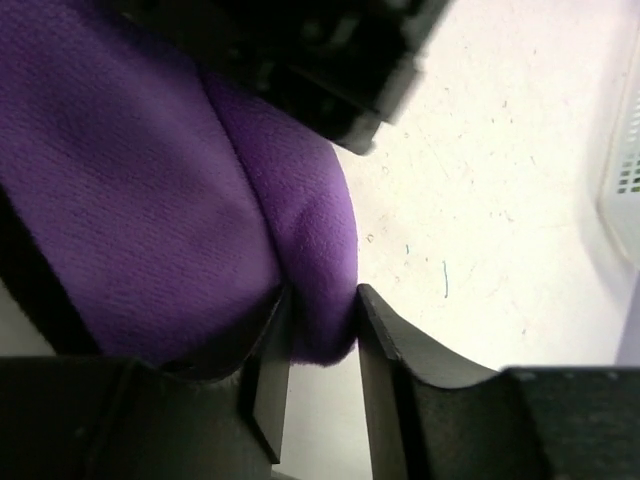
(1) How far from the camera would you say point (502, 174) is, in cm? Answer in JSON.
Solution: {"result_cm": 28.3}
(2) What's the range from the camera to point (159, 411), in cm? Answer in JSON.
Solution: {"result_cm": 4.2}
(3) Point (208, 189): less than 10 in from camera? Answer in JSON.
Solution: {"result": true}
